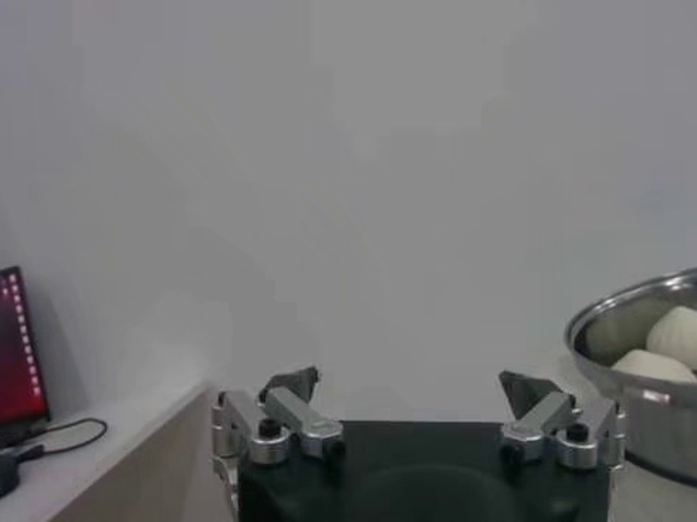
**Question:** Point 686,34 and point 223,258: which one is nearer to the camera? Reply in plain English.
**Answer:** Looking at point 686,34 and point 223,258, what sits nearer the lens is point 686,34.

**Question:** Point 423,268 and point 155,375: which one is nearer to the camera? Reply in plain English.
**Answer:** Looking at point 423,268 and point 155,375, what sits nearer the lens is point 423,268.

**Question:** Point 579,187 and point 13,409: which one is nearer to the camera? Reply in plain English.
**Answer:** Looking at point 579,187 and point 13,409, what sits nearer the lens is point 579,187.

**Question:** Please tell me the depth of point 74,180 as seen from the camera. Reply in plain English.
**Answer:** The camera's distance to point 74,180 comes out to 78.4 cm.

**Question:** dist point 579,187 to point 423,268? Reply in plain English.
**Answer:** The distance from point 579,187 to point 423,268 is 24.2 cm.

